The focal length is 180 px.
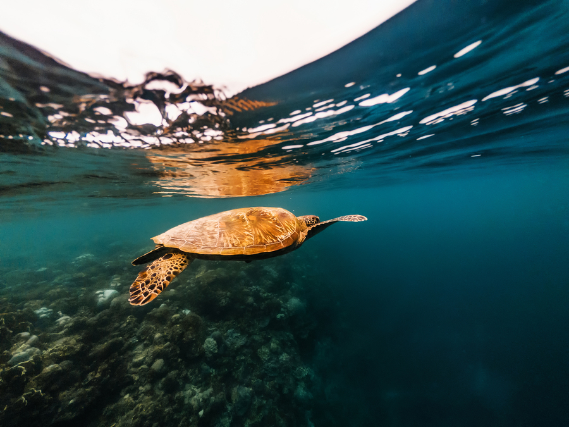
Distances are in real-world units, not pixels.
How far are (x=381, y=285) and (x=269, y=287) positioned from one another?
1474 centimetres

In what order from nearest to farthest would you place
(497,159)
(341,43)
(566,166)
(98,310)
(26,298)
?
(341,43) < (98,310) < (26,298) < (497,159) < (566,166)

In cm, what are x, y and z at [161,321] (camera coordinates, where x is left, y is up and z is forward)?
(586, -512, 870)

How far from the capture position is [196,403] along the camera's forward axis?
616 cm

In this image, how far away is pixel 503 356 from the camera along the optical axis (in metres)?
11.1

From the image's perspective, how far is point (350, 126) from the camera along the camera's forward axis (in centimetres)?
772

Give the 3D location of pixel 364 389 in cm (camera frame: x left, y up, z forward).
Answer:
(-400, -878, 913)

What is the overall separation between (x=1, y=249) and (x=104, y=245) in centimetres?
3333

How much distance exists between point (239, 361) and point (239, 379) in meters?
0.70

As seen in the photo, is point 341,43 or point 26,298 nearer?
point 341,43

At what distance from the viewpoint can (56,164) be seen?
8.48m

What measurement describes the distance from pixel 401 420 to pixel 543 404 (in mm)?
6997

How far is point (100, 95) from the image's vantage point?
4316 mm

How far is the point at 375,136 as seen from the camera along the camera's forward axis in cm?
920

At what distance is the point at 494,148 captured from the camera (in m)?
13.3

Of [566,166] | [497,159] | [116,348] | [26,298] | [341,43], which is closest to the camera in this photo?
[341,43]

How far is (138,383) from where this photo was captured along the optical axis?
623 centimetres

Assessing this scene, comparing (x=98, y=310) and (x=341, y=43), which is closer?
(x=341, y=43)

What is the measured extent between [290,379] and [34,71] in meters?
11.8

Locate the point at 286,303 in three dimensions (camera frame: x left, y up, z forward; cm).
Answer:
(-10, -564, 1141)

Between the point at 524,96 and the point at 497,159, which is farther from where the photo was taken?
the point at 497,159

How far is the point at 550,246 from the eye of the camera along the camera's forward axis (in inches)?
1654

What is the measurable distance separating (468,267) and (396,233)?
30932 mm
